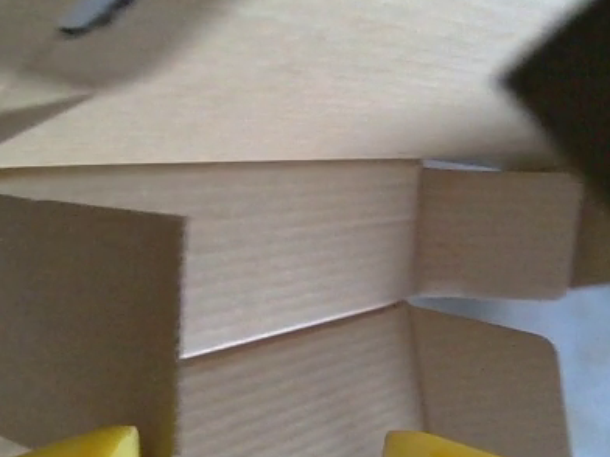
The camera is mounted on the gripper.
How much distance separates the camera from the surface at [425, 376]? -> Estimated at 21.1 centimeters.
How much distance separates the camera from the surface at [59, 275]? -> Estimated at 9.2 centimeters.
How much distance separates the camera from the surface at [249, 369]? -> Estimated at 16.7 centimeters.
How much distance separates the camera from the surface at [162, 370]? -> Estimated at 8.3 centimeters.
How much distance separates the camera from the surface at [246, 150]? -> Estimated at 14.1 centimeters.
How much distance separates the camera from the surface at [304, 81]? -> Estimated at 9.8 centimeters.
